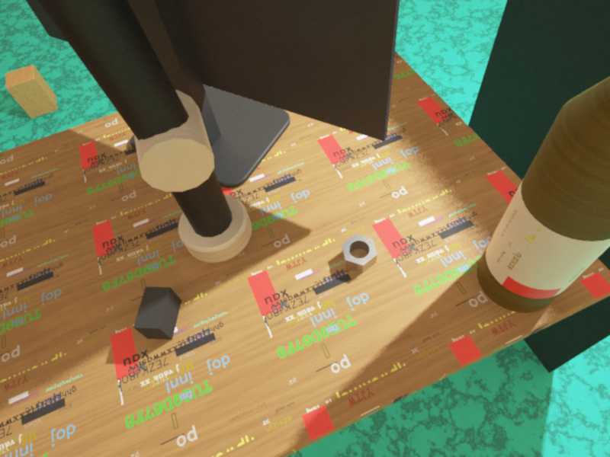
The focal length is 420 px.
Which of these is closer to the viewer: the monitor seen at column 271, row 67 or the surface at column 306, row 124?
In this photo, of the monitor seen at column 271, row 67 and the surface at column 306, row 124, the one closer to the camera is the monitor seen at column 271, row 67.

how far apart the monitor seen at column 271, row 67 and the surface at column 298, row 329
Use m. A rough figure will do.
As the crow flies, the monitor seen at column 271, row 67 to the surface at column 298, row 329 is 0.30 m.

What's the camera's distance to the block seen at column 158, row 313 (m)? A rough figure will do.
The z-distance from the camera to the block seen at column 158, row 313 is 0.46 m.

